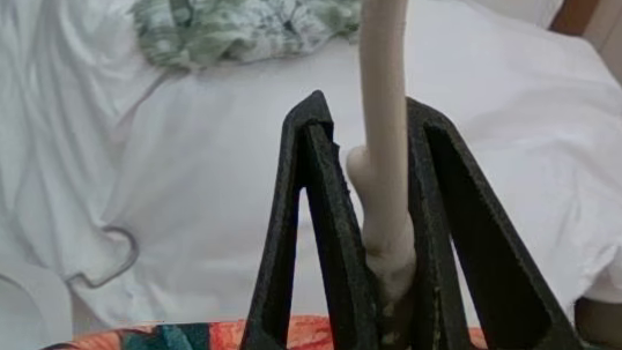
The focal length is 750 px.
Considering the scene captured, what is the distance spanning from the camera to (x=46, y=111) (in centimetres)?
97.1

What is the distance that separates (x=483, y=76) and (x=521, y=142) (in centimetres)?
10.2

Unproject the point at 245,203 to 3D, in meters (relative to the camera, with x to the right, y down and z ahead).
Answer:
(-0.075, 0.033, 0.869)

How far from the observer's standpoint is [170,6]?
0.885m

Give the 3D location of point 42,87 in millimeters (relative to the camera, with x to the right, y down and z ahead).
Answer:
(-355, -117, 982)

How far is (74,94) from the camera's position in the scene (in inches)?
36.86

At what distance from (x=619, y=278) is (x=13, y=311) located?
0.842 m

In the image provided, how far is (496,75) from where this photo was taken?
99.9 cm

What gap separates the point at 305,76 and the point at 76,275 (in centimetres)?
37.1

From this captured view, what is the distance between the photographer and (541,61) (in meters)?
1.067

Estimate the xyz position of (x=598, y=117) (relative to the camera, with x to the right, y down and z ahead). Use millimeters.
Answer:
(432, -87, 1106)

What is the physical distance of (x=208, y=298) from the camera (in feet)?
2.926

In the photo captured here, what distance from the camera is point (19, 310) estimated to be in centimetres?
92.2

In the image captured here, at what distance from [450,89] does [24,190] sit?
57.1 cm

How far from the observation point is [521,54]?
104.7cm

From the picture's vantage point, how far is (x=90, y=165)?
0.935 meters
